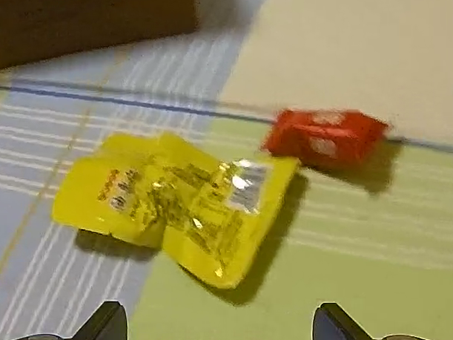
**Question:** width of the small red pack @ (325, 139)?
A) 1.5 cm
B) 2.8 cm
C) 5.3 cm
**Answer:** B

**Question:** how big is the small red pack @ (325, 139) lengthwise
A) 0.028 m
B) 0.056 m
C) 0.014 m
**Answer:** B

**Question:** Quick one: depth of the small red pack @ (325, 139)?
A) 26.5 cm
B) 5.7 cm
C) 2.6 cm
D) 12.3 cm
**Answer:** A

